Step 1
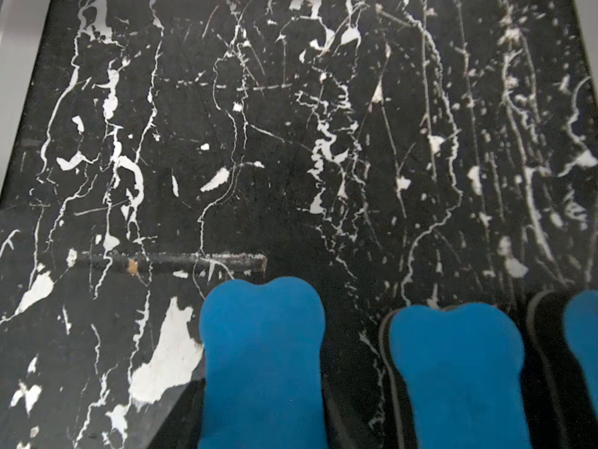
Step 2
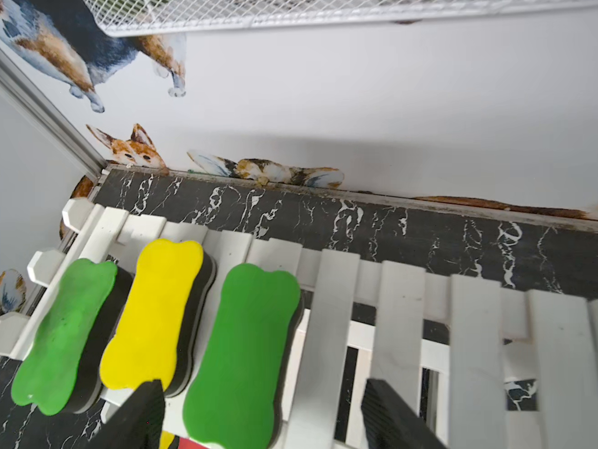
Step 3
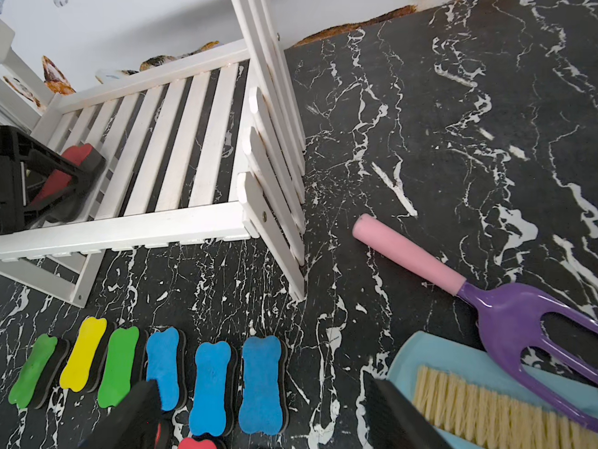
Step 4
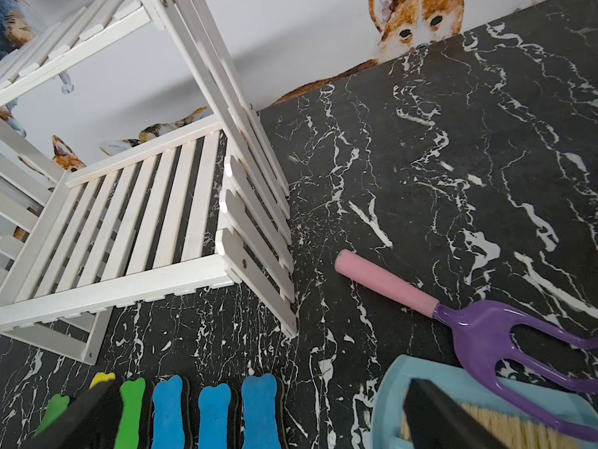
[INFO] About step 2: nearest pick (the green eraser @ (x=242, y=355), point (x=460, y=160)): green eraser @ (x=242, y=355)
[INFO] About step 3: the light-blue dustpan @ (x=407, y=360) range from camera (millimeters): 262
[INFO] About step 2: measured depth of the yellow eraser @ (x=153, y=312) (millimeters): 143
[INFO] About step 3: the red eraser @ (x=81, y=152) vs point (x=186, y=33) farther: point (x=186, y=33)
